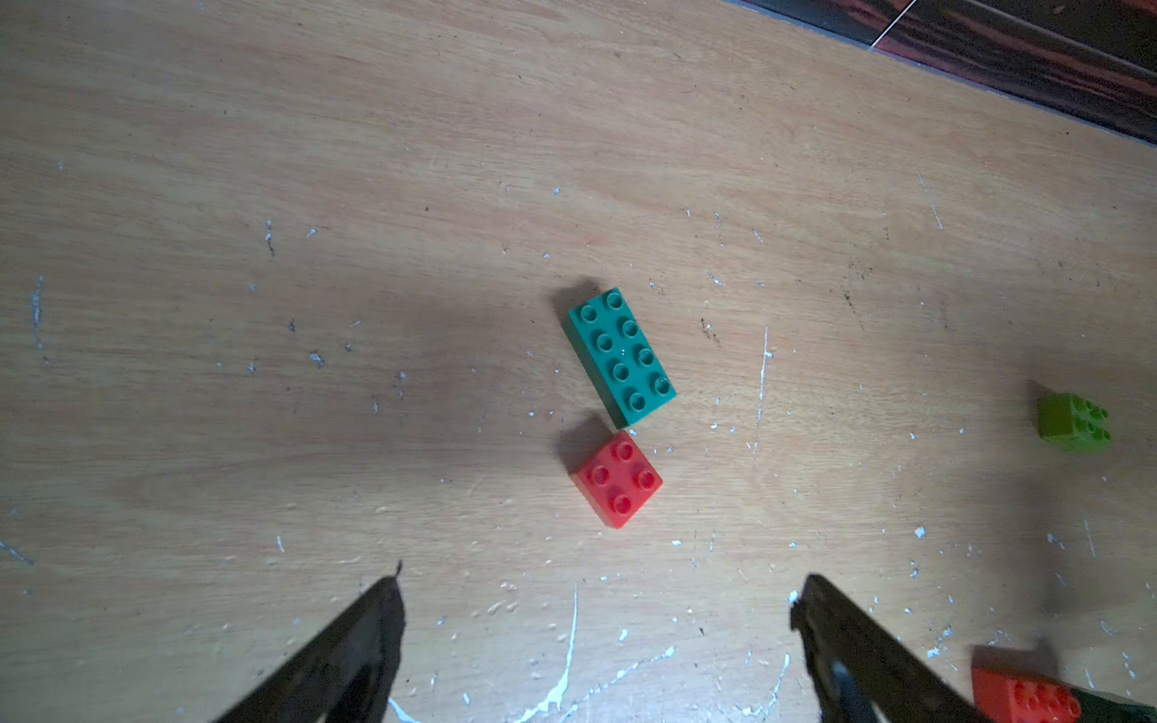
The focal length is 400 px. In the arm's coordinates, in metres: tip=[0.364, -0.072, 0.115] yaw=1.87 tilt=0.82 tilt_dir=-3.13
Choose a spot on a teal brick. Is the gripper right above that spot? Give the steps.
Teal brick: pixel (620, 363)
Spot straight below the gripper: (523, 547)
Gap right in the picture ≈ 0.042 m
Gap up in the picture ≈ 0.083 m
Picture right, in the arm's axes = (cos(yaw), sin(yaw)) = (cos(1.87), sin(1.87)) = (-0.295, 0.956)
Picture up, in the arm's axes = (-sin(yaw), cos(yaw)) = (-0.956, -0.295)
Move = gap right · picture right + gap up · picture up = 0.042 · (-0.295, 0.956) + 0.083 · (-0.956, -0.295) = (-0.092, 0.016) m
Target = tip + move = (0.364, -0.072) + (-0.092, 0.016) = (0.272, -0.056) m
Length of the move = √((-0.092)² + 0.016²) = 0.093 m
Lined up (within 0.02 m)? 0.093 ≥ 0.02, so no
